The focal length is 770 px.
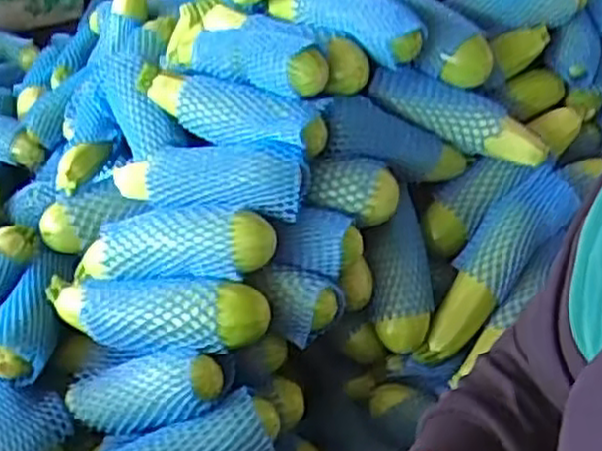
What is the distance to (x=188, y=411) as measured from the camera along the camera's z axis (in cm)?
72.2

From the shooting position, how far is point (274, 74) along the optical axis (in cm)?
80.9

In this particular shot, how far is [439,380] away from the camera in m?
0.848

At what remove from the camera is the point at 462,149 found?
90.6cm

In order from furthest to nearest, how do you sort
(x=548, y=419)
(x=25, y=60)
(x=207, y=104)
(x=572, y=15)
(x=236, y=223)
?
(x=25, y=60), (x=572, y=15), (x=207, y=104), (x=236, y=223), (x=548, y=419)

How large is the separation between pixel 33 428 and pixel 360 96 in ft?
1.593

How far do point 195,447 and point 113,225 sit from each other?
0.245 metres

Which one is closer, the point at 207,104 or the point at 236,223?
the point at 236,223

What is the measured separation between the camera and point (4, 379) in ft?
2.564

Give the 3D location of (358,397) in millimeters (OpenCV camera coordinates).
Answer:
(66, 199, 888)

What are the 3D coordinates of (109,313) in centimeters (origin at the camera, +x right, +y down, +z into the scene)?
(-19.2, 8.9, 77.6)

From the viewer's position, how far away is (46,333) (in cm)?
79.3

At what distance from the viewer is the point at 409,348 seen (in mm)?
853

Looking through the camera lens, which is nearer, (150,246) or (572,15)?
(150,246)

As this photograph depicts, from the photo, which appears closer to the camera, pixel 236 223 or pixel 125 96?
pixel 236 223

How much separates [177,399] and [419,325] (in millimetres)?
280

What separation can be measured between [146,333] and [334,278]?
19.7cm

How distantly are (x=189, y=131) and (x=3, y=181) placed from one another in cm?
42.0

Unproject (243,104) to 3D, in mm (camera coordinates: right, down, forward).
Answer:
(-61, -128, 816)

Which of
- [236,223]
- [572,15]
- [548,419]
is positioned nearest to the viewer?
[548,419]

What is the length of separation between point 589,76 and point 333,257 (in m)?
0.464

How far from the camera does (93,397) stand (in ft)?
2.553

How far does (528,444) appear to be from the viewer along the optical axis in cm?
39.0
